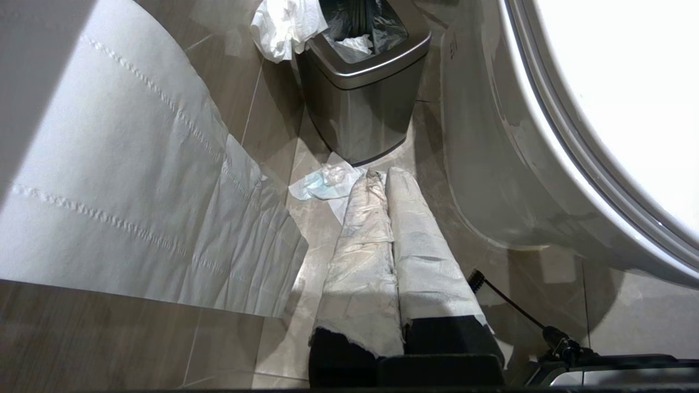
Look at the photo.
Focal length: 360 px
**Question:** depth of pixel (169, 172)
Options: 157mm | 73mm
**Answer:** 157mm

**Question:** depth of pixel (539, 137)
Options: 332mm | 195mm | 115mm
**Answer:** 332mm

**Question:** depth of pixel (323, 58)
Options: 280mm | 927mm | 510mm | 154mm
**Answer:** 510mm

